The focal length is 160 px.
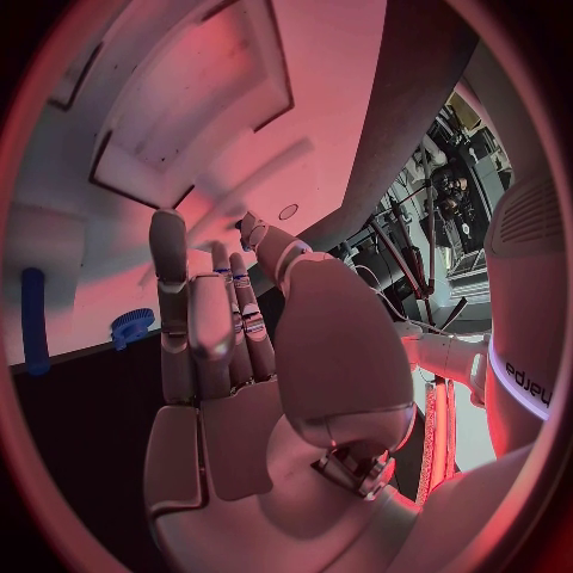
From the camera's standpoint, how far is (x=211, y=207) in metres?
0.102

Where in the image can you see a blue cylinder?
(35, 320)

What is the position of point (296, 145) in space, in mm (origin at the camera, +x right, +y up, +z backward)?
(10, 76, -92)

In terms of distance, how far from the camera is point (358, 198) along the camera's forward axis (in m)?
0.261

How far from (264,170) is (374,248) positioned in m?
1.592

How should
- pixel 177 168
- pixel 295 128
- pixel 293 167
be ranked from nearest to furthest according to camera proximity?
1. pixel 177 168
2. pixel 295 128
3. pixel 293 167

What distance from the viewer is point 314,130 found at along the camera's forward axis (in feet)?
0.285

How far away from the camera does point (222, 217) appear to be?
0.116 m

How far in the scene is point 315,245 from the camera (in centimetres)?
41.2

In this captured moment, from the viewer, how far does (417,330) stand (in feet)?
1.225

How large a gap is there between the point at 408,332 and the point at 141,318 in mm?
599

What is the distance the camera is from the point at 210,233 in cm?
12.3

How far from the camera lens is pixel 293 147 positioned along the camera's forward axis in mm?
92

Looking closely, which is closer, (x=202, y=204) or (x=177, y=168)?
(x=177, y=168)

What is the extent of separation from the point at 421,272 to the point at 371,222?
0.289m

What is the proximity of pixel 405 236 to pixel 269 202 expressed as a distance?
0.693 m

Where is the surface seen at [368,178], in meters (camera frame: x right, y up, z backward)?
(0.130, 0.130, -0.202)

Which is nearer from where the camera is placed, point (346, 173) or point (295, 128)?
point (295, 128)
